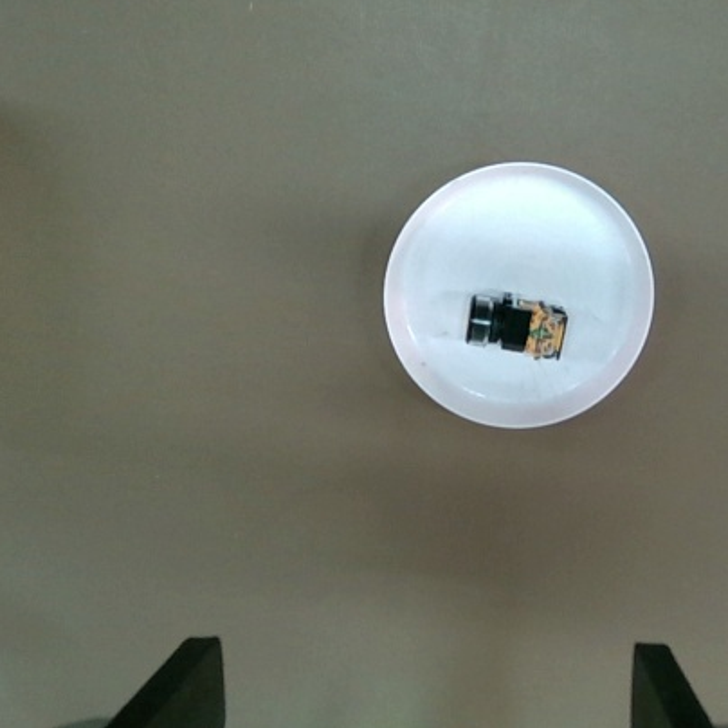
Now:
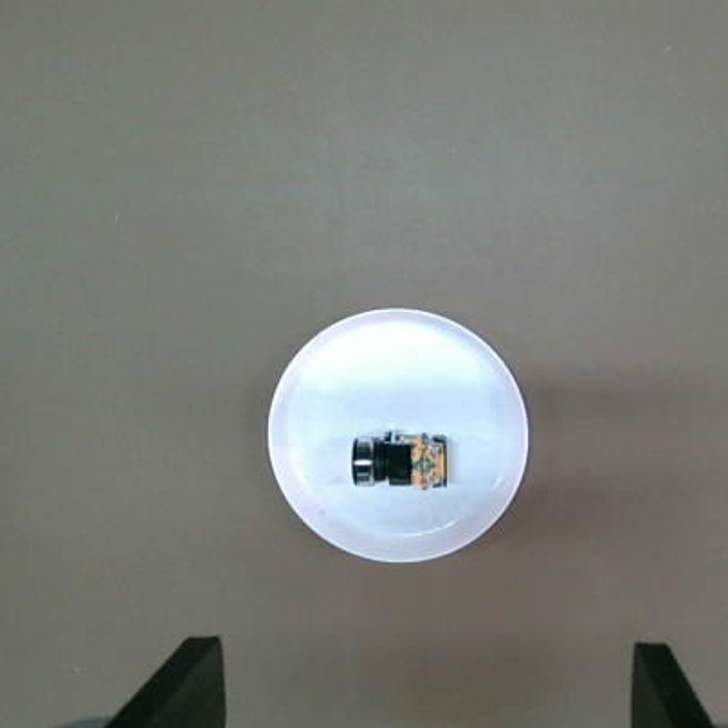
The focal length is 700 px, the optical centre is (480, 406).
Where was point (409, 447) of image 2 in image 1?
[530, 314]
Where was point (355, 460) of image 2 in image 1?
[473, 318]
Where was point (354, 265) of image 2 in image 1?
[503, 107]
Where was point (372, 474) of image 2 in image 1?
[487, 335]
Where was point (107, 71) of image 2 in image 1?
out of view
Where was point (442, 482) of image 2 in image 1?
[555, 354]
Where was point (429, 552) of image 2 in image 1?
[524, 421]
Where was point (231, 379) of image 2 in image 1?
[352, 211]
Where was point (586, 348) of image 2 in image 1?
[727, 240]
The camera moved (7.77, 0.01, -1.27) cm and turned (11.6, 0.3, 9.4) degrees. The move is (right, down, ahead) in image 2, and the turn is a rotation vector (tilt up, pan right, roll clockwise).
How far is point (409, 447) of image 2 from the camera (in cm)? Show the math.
In image 1: (530, 314)
Lens distortion: small
Corrected for the turn = (530, 314) rotated by (-11.6, -0.3, -9.4) degrees = (522, 449)
Shift in x = 522 - 409 = 113 px
Pixels from centre = 522 - 480 = 42 px
Depth = (focal length * move right - pixels from centre * move ahead) / shift = (700 * 7.77 - 42 * (-1.27)) / 113 = (5439 - (-53.34)) / 113 = 5492.34 / 113 = 48.6 cm
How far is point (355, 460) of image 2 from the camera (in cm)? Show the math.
In image 1: (473, 318)
Lens distortion: small
Corrected for the turn = (473, 318) rotated by (-11.6, -0.3, -9.4) degrees = (467, 462)
Shift in x = 467 - 355 = 112 px
Pixels from centre = 467 - 480 = -13 px
Depth = (focal length * move right - pixels from centre * move ahead) / shift = (700 * 7.77 - (-13) * (-1.27)) / 112 = (5439 - 16.51) / 112 = 5422.49 / 112 = 48.4 cm
